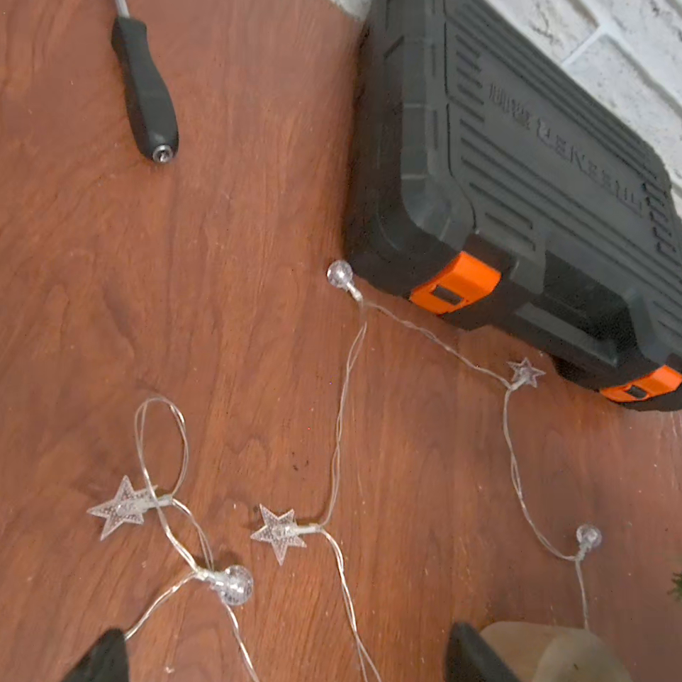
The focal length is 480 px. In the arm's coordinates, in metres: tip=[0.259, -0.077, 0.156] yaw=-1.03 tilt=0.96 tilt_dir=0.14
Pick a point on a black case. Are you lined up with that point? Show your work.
Black case: at (498, 165)
Spot straight below the gripper: (134, 607)
Gap right in the image: about 0.200 m
Gap up in the image: about 0.260 m
Image right, in the arm's axes = (cos(yaw), sin(yaw)) = (cos(-1.03), sin(-1.03)) = (0.515, -0.857)
Image up, in the arm's axes = (-sin(yaw), cos(yaw)) = (0.857, 0.515)
Move = gap right * image right + gap up * image up = 0.200 * (0.515, -0.857) + 0.260 * (0.857, 0.515) = (0.326, -0.037) m
New position = tip + move = (0.259, -0.077) + (0.326, -0.037) = (0.585, -0.114) m
Distance to move = sqrt(0.326^2 + (-0.037)^2) = 0.328 m
Lined up (within 0.02 m)? 0.328 >= 0.02, so no
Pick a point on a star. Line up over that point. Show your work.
Star: at (281, 531)
Spot straight below the gripper: (134, 607)
Gap right in the image: about 0.071 m
Gap up in the image: about 0.033 m
Image right, in the arm's axes = (cos(yaw), sin(yaw)) = (cos(-1.03), sin(-1.03)) = (0.515, -0.857)
Image up, in the arm's axes = (-sin(yaw), cos(yaw)) = (0.857, 0.515)
Move = gap right * image right + gap up * image up = 0.071 * (0.515, -0.857) + 0.033 * (0.857, 0.515) = (0.065, -0.044) m
New position = tip + move = (0.259, -0.077) + (0.065, -0.044) = (0.324, -0.121) m
Distance to move = sqrt(0.065^2 + (-0.044)^2) = 0.078 m
Lined up already (within 0.02 m)? 0.078 >= 0.02, so no
